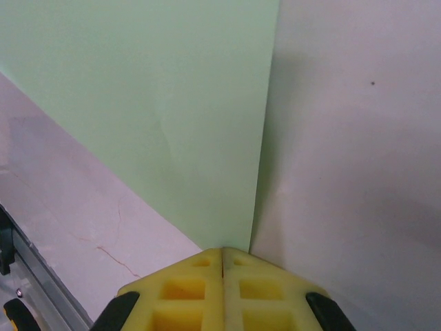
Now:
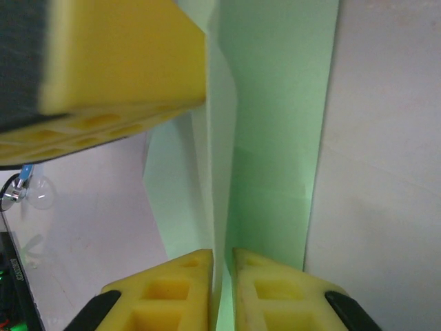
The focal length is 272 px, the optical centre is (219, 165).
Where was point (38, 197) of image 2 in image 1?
out of view
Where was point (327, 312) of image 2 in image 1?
on the gripper
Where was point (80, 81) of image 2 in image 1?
out of view
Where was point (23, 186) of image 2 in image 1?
out of view
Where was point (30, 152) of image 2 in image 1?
out of view
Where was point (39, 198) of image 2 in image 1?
out of view
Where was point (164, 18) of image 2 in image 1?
out of view
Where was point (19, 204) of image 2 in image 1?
out of view
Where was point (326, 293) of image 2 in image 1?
on the gripper
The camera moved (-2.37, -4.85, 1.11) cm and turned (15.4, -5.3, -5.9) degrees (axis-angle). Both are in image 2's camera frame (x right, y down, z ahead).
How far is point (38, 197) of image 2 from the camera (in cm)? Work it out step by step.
Match in image 1: out of view, so can't triangulate
Depth by eye ≈ 28.3 cm
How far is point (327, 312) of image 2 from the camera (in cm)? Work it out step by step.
Match in image 1: it moves with the camera, so can't triangulate
Depth by eye ≈ 5.6 cm
